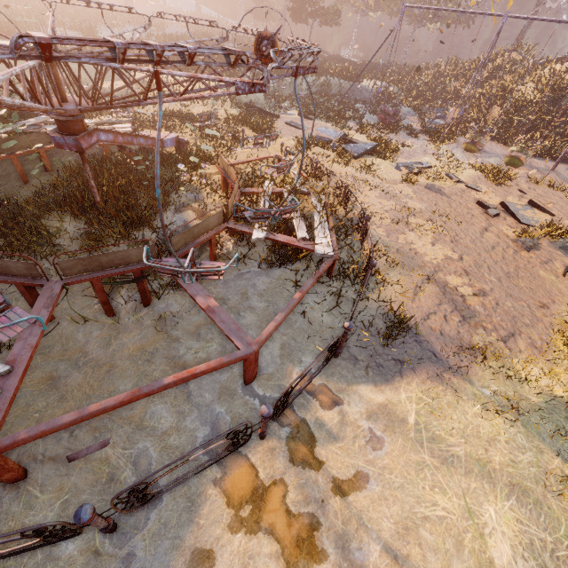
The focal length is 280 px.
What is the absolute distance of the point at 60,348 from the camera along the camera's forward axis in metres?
5.24

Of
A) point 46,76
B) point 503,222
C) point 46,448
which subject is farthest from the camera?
point 503,222

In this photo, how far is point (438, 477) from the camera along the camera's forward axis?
4.02m

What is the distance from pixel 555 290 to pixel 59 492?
1154 centimetres

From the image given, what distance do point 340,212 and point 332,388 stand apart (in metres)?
5.76

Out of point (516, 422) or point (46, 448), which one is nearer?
point (46, 448)

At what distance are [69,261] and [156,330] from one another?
180cm

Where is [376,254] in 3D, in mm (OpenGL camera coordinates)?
(2281, 731, -6984)

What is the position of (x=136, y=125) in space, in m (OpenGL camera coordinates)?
(-6.76, 7.25, -12.99)

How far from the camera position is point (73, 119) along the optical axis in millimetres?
5816

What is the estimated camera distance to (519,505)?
3.84m

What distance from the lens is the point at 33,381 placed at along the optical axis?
4.77 m

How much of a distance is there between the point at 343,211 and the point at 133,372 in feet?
24.1

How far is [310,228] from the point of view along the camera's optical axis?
8.01 meters

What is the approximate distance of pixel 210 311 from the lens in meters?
4.70

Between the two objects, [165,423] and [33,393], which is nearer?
[165,423]

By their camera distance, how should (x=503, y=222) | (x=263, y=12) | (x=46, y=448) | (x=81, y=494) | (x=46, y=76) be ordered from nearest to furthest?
1. (x=81, y=494)
2. (x=46, y=448)
3. (x=46, y=76)
4. (x=503, y=222)
5. (x=263, y=12)

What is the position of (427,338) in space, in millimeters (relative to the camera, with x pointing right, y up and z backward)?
(2863, -1090, -5672)

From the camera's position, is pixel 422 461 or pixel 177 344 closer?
pixel 422 461

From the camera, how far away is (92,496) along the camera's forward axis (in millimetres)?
3514

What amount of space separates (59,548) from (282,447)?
2.74 meters

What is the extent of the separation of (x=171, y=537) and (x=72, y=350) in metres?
3.67

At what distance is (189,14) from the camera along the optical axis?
65500 mm
